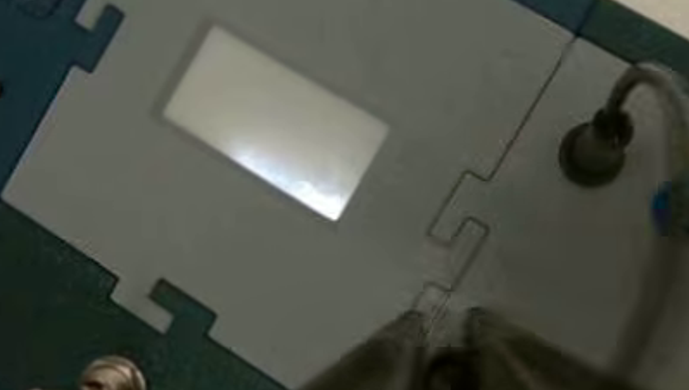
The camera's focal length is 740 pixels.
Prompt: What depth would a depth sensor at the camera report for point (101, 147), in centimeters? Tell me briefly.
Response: 17.7 centimeters from the camera.

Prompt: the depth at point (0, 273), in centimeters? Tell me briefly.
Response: About 18.1 centimeters.

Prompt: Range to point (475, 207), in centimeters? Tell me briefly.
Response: About 15.7 centimeters.

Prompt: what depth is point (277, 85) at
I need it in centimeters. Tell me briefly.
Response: The depth is 16.9 centimeters.

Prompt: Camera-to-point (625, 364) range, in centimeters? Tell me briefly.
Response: Its depth is about 14.8 centimeters.

